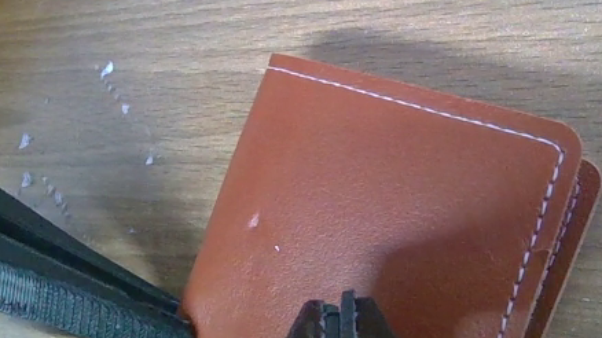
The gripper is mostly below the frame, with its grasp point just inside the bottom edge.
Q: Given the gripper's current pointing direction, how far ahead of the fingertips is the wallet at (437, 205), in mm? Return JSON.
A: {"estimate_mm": 13}
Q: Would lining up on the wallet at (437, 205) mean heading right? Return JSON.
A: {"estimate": true}
